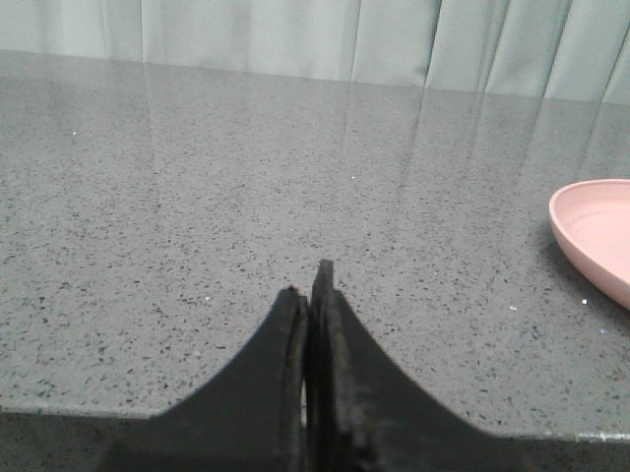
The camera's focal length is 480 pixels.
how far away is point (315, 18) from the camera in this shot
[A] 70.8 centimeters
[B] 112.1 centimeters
[A] 70.8 centimeters
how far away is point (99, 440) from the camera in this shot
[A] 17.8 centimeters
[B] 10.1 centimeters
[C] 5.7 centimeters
[A] 17.8 centimeters
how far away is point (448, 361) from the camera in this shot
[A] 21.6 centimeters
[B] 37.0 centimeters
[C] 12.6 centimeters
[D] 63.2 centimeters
[A] 21.6 centimeters
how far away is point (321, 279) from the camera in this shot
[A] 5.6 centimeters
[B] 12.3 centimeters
[B] 12.3 centimeters
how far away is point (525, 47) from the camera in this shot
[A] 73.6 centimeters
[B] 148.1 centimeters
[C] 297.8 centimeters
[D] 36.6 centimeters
[A] 73.6 centimeters
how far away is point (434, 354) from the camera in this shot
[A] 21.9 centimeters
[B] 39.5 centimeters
[A] 21.9 centimeters
